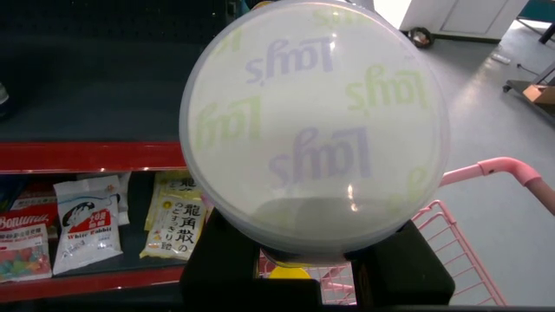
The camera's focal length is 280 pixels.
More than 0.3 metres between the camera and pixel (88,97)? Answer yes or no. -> Yes.
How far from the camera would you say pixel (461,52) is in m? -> 3.15
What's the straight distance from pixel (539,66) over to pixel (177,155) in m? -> 4.25
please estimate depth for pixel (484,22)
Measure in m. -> 3.58
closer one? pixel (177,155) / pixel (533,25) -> pixel (177,155)
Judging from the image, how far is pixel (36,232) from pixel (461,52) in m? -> 3.88
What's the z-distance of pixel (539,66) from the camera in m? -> 3.13
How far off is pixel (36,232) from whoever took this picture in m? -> 0.65
